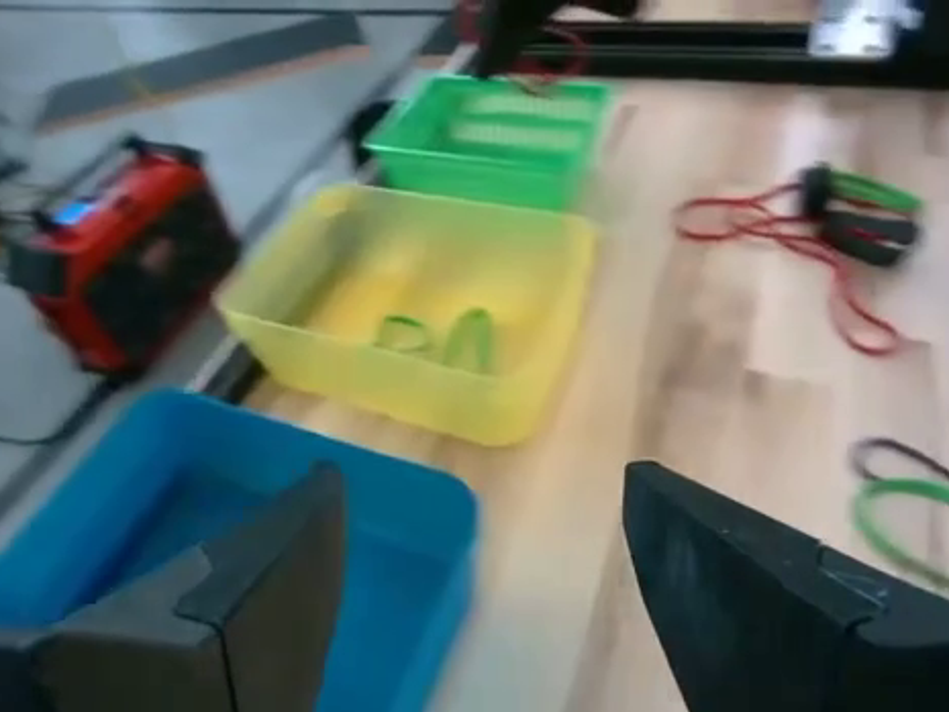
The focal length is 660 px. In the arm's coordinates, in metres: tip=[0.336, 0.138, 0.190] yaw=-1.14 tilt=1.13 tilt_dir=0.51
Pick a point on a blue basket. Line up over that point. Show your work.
Blue basket: pixel (178, 533)
Spot straight below the gripper: below the picture
Gap right in the picture ≈ -0.173 m
Gap up in the picture ≈ 0.117 m
Picture right, in the arm's axes = (cos(yaw), sin(yaw)) = (cos(-1.14), sin(-1.14)) = (0.418, -0.909)
Picture up, in the arm's axes = (-sin(yaw), cos(yaw)) = (0.909, 0.418)
Move = gap right × picture right + gap up × picture up = -0.173 × (0.418, -0.909) + 0.117 × (0.909, 0.418) = (0.034, 0.206) m
Goal = tip + move = (0.336, 0.138) + (0.034, 0.206) = (0.370, 0.344) m
Distance to move = √(0.034² + 0.206²) = 0.209 m
Already lined up (within 0.02 m)? 0.209 ≥ 0.02, so no
